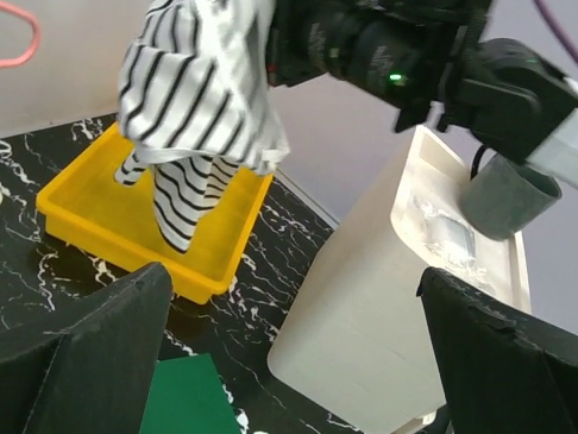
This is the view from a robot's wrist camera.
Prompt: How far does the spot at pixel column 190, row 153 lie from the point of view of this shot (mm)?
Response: 357 mm

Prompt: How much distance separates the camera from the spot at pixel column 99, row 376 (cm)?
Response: 9.6 cm

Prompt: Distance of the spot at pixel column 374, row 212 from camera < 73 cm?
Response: yes

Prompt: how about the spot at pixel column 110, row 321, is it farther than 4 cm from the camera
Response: yes

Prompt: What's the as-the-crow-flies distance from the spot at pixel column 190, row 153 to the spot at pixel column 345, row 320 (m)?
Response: 0.252 m

